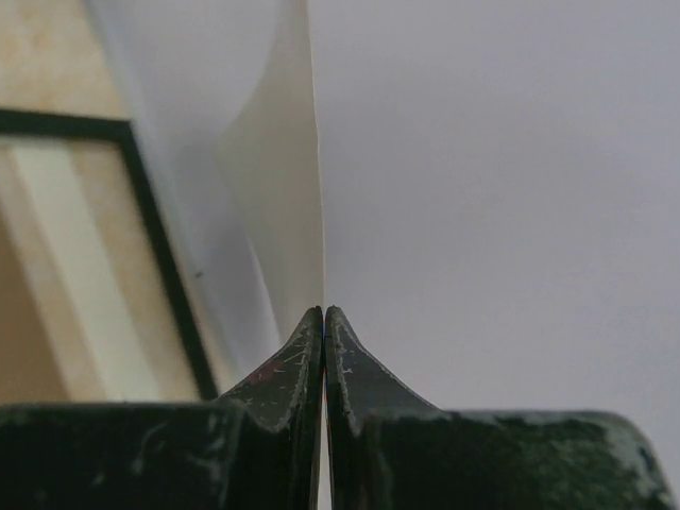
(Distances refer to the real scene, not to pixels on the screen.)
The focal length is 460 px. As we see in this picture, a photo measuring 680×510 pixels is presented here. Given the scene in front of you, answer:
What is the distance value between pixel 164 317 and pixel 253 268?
10.3 cm

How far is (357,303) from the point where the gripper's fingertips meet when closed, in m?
0.303

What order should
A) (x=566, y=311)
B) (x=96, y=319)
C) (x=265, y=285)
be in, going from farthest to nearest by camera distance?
(x=265, y=285), (x=96, y=319), (x=566, y=311)

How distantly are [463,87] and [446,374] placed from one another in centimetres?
25.2

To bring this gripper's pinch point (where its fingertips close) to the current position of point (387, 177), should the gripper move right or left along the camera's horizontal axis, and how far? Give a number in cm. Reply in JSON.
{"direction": "right", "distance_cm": 4.6}

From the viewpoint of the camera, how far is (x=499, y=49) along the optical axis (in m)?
0.349

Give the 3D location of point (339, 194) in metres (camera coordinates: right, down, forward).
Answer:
(-0.001, -0.056, 0.431)

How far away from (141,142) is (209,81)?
103mm

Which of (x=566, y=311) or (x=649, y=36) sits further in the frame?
(x=566, y=311)

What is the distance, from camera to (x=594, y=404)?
1.242 feet

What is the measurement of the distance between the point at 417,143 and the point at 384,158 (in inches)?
1.26

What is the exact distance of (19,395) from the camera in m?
0.336

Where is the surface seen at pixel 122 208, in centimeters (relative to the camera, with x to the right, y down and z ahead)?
(-21.6, -4.6, 45.3)

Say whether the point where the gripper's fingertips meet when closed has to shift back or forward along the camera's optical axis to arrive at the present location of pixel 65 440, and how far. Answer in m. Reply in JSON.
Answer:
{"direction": "back", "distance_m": 0.117}

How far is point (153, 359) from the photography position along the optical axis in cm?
43.8

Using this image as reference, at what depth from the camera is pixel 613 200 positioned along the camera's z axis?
345 mm

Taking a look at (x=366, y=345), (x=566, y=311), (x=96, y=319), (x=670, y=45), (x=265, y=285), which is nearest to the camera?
(x=670, y=45)

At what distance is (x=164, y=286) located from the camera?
0.469 metres

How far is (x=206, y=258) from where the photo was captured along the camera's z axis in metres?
0.521

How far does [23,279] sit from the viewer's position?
0.360m

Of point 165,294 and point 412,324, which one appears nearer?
point 412,324

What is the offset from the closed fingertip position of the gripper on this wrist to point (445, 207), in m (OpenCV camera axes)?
(0.095, -0.062, 0.243)

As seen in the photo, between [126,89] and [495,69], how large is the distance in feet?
1.251

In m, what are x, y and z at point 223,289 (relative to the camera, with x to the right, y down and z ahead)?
(-0.132, 0.039, 0.521)

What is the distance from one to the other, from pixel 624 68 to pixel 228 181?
0.360 m

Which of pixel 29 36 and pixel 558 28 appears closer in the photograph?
pixel 558 28

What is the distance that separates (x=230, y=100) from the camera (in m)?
0.460
